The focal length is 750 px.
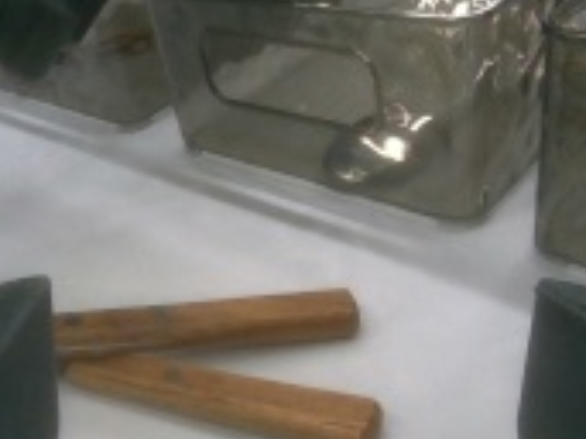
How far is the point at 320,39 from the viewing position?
264 millimetres

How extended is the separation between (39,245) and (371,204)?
0.138m

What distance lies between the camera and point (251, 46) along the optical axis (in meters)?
0.285

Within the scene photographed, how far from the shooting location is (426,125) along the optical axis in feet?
0.843

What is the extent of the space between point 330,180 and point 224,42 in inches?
2.66

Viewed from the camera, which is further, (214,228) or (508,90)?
(214,228)

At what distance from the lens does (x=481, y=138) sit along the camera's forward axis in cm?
25.7

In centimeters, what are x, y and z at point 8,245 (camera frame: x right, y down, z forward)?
(-12.2, 1.1, 30.9)

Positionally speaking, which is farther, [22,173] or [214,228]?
[22,173]

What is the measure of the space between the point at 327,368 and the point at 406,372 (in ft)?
0.078

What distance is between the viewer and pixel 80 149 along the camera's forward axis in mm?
369

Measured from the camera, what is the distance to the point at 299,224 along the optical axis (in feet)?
0.951

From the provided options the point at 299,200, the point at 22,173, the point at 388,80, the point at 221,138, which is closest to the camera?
the point at 388,80

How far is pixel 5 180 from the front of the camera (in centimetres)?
35.7

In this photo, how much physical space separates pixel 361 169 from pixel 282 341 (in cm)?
8.4

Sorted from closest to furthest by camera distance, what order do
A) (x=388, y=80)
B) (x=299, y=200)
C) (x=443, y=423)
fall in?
(x=443, y=423)
(x=388, y=80)
(x=299, y=200)

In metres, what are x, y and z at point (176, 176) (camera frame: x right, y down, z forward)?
(-0.053, -0.019, 0.334)

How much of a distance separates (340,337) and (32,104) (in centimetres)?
26.9

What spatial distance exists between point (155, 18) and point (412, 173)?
125mm

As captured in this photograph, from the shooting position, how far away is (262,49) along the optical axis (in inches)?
11.16

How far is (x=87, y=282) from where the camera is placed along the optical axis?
0.279m

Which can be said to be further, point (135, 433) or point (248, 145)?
point (248, 145)

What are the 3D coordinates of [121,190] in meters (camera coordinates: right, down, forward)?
(-0.078, -0.013, 0.332)
